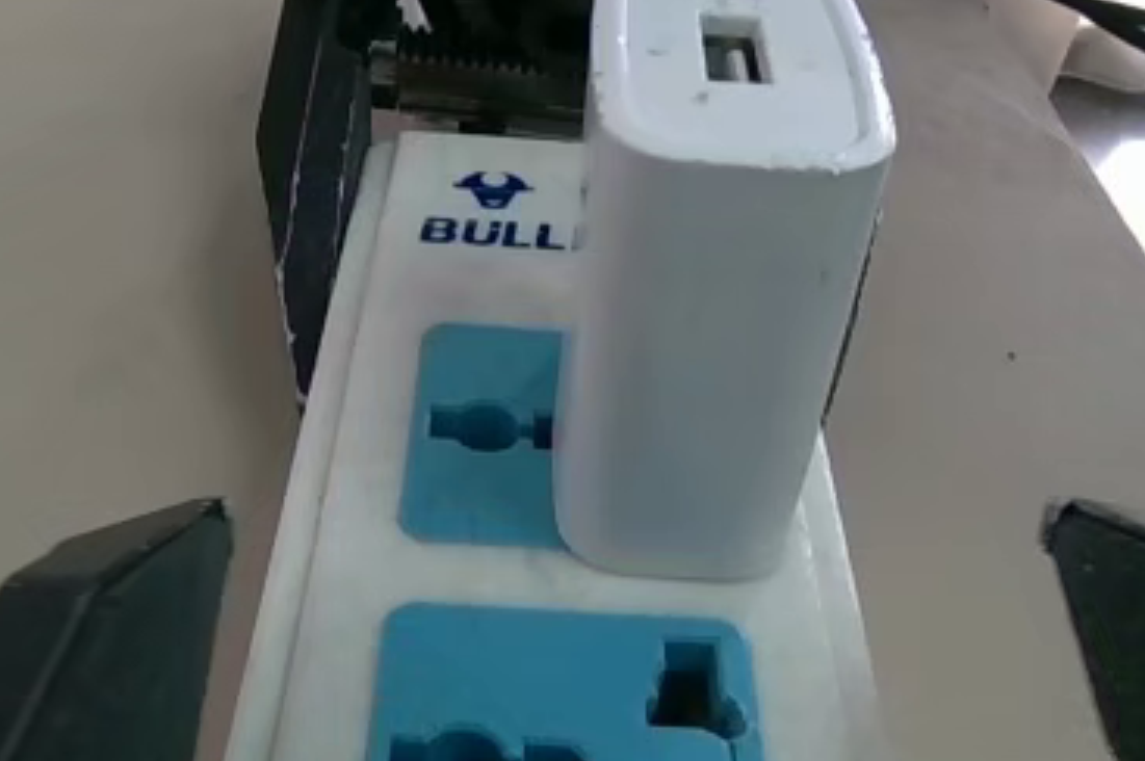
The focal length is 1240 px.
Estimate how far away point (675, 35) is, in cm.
9.1
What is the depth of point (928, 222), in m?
0.234
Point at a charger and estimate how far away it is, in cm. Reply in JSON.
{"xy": [725, 260], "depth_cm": 8.7}
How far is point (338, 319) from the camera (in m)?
0.134
